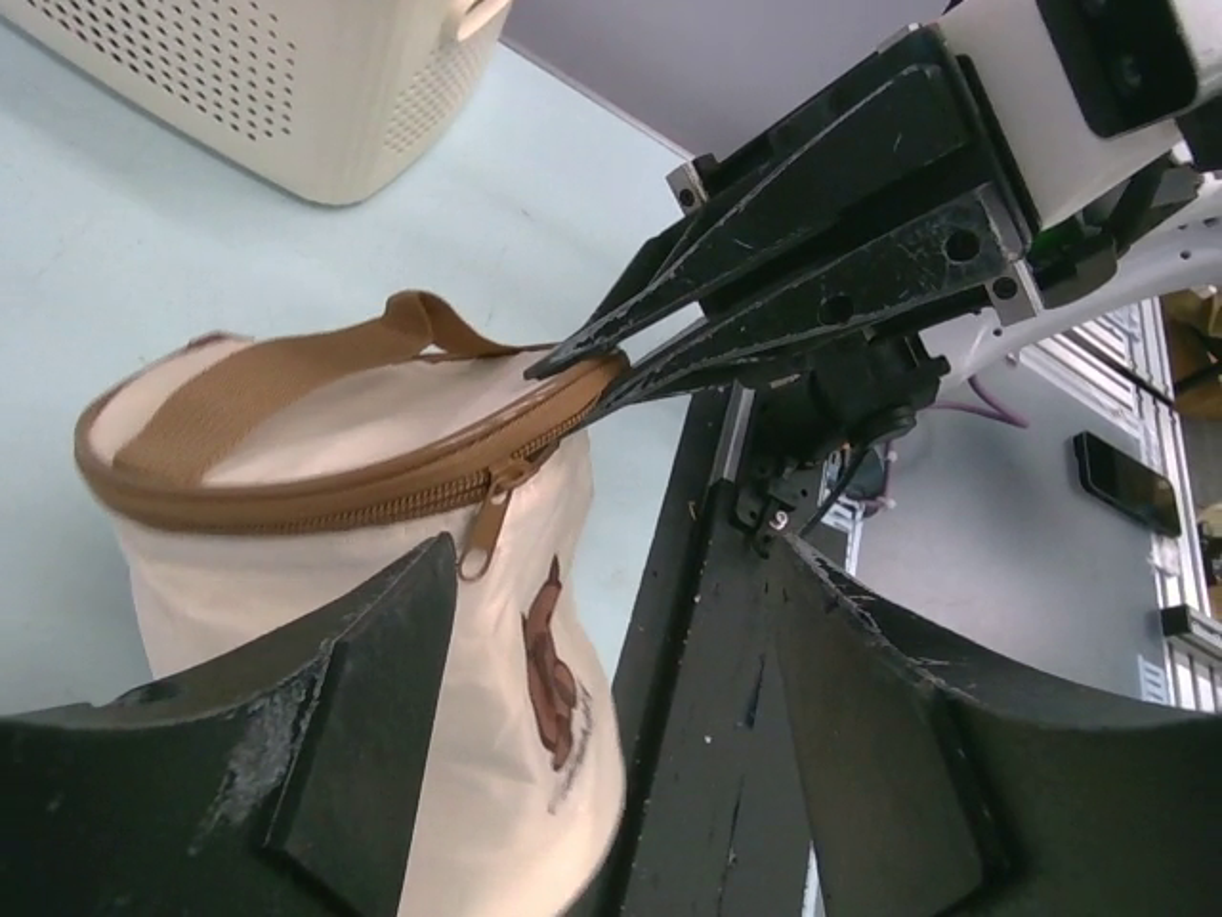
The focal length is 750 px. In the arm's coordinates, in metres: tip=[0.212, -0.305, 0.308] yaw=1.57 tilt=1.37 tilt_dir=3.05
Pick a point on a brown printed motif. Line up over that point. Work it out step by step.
Brown printed motif: at (548, 679)
Going straight down, the gripper lands at: (509, 630)
Offset right in the picture ≈ 0.023 m
Offset up in the picture ≈ -0.006 m
Picture right, in the arm's axes = (cos(yaw), sin(yaw)) = (cos(1.57), sin(1.57)) = (0.001, 1.000)
Picture up, in the arm's axes = (-sin(yaw), cos(yaw)) = (-1.000, 0.001)
Move = offset right · picture right + offset up · picture up = 0.023 · (0.001, 1.000) + (-0.006) · (-1.000, 0.001) = (0.006, 0.023) m
Target = tip + move = (0.212, -0.305) + (0.006, 0.023) = (0.218, -0.282) m
Distance to move = √(0.006² + 0.023²) = 0.024 m
Lined up to begin with (within 0.02 m)? 0.024 ≥ 0.02, so no
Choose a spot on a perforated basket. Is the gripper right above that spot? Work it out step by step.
Perforated basket: at (319, 94)
Going straight down, the gripper lands at: (509, 630)
Offset right in the picture ≈ -0.093 m
Offset up in the picture ≈ 0.318 m
Picture right, in the arm's axes = (cos(yaw), sin(yaw)) = (cos(1.57), sin(1.57)) = (0.001, 1.000)
Picture up, in the arm's axes = (-sin(yaw), cos(yaw)) = (-1.000, 0.001)
Move = offset right · picture right + offset up · picture up = -0.093 · (0.001, 1.000) + 0.318 · (-1.000, 0.001) = (-0.318, -0.093) m
Target = tip + move = (0.212, -0.305) + (-0.318, -0.093) = (-0.106, -0.398) m
Distance to move = √((-0.318)² + (-0.093)²) = 0.331 m
Lined up (within 0.02 m)? 0.331 ≥ 0.02, so no
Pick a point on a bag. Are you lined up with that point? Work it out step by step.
Bag: at (264, 472)
Going straight down, the gripper lands at: (509, 630)
Offset right in the picture ≈ -0.068 m
Offset up in the picture ≈ 0.031 m
Picture right, in the arm's axes = (cos(yaw), sin(yaw)) = (cos(1.57), sin(1.57)) = (0.001, 1.000)
Picture up, in the arm's axes = (-sin(yaw), cos(yaw)) = (-1.000, 0.001)
Move = offset right · picture right + offset up · picture up = -0.068 · (0.001, 1.000) + 0.031 · (-1.000, 0.001) = (-0.031, -0.068) m
Target = tip + move = (0.212, -0.305) + (-0.031, -0.068) = (0.181, -0.373) m
Distance to move = √((-0.031)² + (-0.068)²) = 0.075 m
Lined up (within 0.02 m)? 0.075 ≥ 0.02, so no
